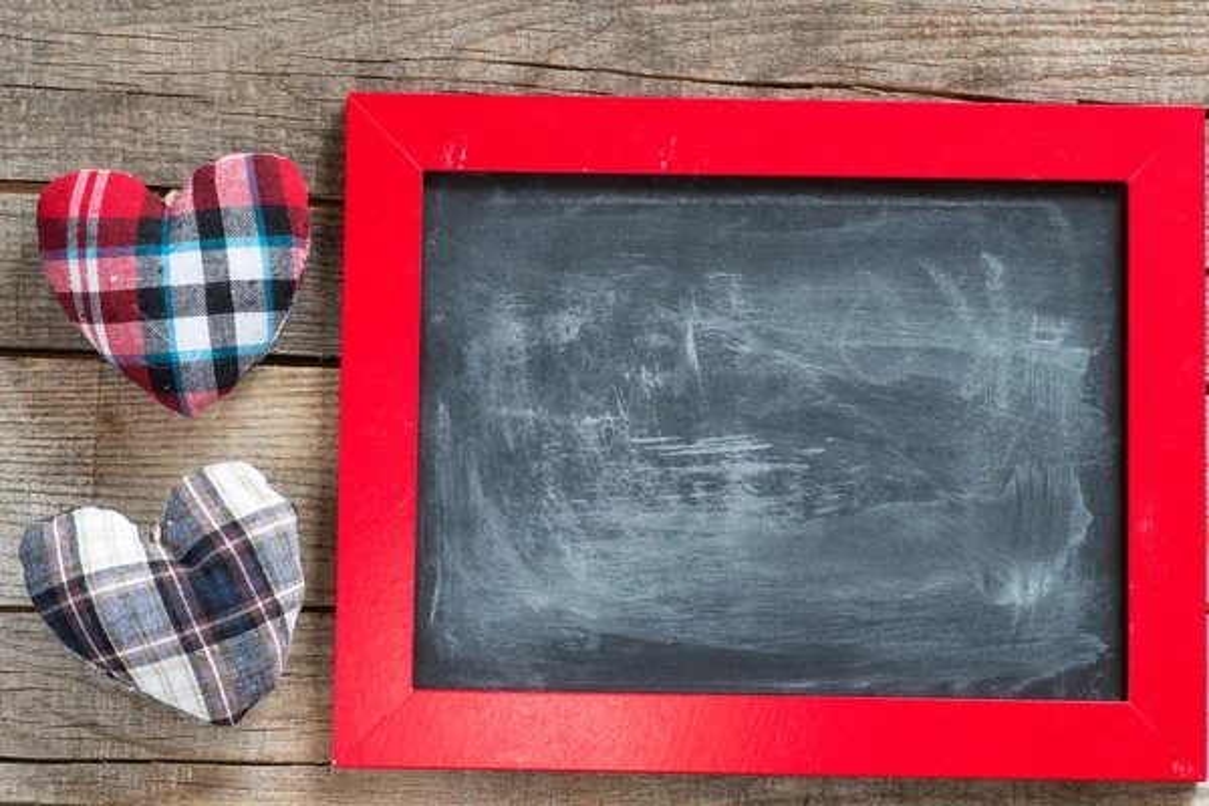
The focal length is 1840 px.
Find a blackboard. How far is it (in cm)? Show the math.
Pixel: (770, 434)
Edges: (420, 428), (1121, 446)
Apparent size = sqrt((1121 - 420)^2 + (446 - 428)^2) = 701 px
Real size ≈ 20.5 cm
Depth = focal length * real size / apparent size = 1840 * 20.5 / 701 = 53.8 cm
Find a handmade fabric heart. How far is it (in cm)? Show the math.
Pixel: (178, 591)
Edges: (27, 581), (301, 599)
Apparent size = sqrt((301 - 27)^2 + (599 - 581)^2) = 275 px
Real size ≈ 7.8 cm
Depth = focal length * real size / apparent size = 1840 * 7.8 / 275 = 52.2 cm
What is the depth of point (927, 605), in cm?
53.7
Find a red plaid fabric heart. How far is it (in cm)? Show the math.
Pixel: (180, 271)
Edges: (51, 281), (305, 258)
Apparent size = sqrt((305 - 51)^2 + (281 - 258)^2) = 255 px
Real size ≈ 7.3 cm
Depth = focal length * real size / apparent size = 1840 * 7.3 / 255 = 52.7 cm
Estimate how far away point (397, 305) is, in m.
0.534
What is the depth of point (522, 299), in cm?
53.8
